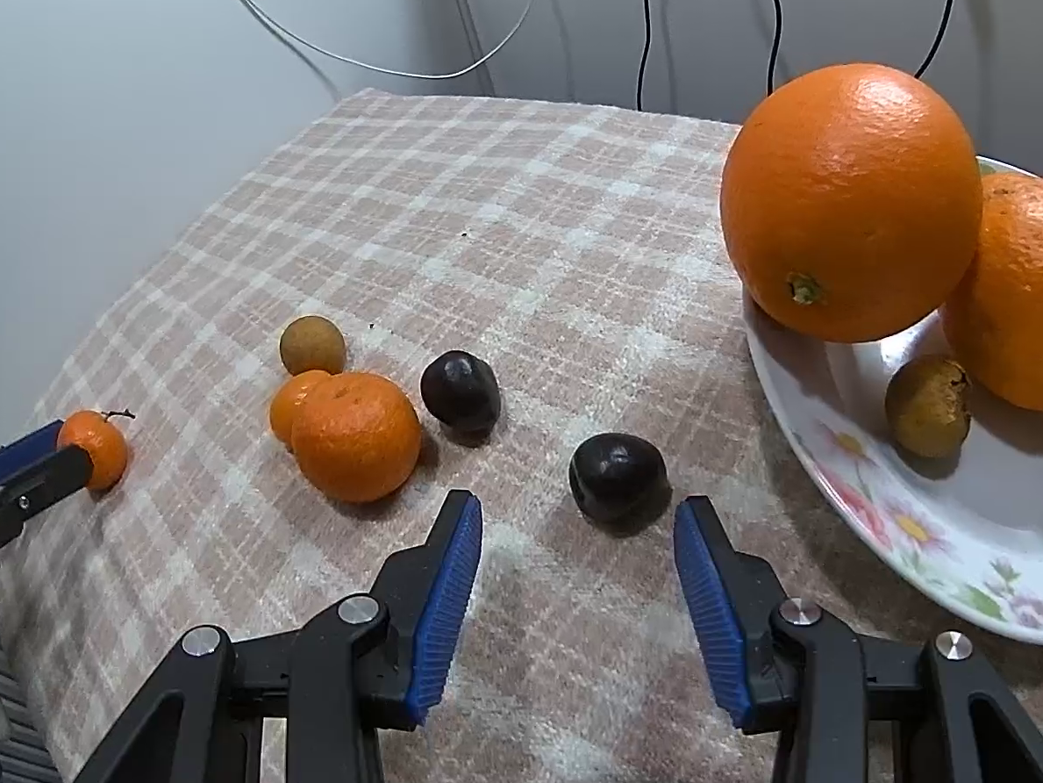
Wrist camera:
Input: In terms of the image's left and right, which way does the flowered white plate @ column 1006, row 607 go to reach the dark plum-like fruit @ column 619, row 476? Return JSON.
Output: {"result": "left"}
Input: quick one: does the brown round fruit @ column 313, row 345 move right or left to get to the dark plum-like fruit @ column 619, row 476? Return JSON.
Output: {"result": "right"}
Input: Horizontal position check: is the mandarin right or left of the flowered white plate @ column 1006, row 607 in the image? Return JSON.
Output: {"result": "left"}
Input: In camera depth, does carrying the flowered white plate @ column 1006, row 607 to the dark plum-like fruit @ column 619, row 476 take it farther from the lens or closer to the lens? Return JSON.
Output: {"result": "farther"}
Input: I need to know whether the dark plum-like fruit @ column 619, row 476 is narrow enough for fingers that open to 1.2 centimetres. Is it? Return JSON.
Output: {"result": false}
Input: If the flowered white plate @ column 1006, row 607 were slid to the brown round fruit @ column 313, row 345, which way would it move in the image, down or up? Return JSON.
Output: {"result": "up"}
